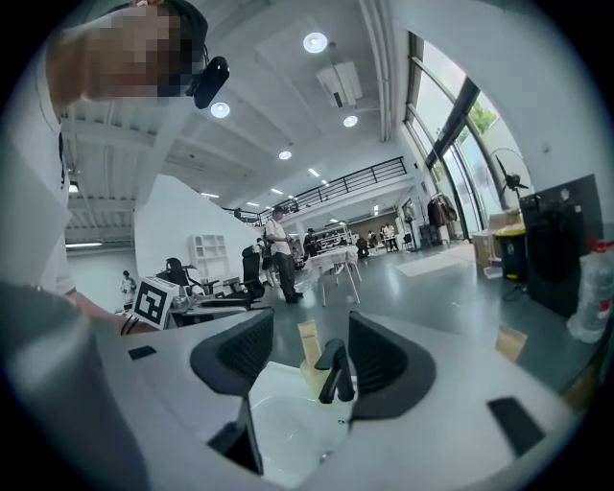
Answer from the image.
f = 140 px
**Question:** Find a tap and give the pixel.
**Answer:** 335,368

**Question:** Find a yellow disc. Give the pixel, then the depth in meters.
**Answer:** I can't answer that: there isn't a yellow disc in the photo.

